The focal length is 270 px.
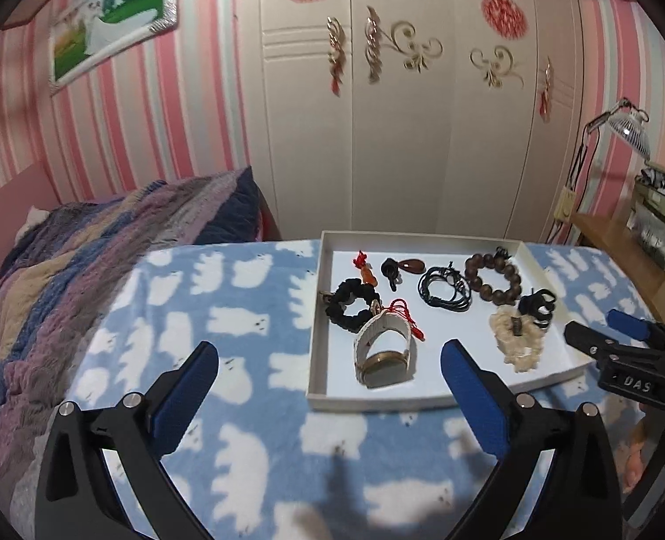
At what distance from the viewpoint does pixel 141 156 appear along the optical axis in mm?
1402

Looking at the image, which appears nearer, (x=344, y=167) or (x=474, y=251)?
(x=474, y=251)

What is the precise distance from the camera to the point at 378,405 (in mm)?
206

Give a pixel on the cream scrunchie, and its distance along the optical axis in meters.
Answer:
(517,339), 0.254 meters

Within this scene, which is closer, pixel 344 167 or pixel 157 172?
pixel 344 167

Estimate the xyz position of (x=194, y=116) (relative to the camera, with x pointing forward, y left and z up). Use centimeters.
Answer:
(130.1, 83.0, 93.1)

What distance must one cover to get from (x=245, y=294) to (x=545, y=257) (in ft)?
1.661

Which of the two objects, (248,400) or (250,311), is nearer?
(248,400)

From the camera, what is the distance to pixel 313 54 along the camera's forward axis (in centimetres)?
71.4

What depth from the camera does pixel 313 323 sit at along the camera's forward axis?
253 mm

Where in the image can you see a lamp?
(631, 128)

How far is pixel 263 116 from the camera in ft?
2.820

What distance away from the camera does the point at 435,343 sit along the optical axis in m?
0.274

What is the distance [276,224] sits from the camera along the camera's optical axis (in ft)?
3.785

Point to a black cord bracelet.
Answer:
(424, 287)

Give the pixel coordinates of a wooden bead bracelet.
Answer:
[486, 290]

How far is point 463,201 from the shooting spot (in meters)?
1.093

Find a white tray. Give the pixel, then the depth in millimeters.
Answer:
[314,339], 248 millimeters

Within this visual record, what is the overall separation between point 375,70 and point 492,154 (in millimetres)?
602

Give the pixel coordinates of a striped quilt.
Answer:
(86, 260)

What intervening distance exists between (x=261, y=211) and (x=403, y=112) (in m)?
0.700

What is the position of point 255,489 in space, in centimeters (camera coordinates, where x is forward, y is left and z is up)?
(15.9, 6.1, -17.8)

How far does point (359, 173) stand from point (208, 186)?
75.8 cm
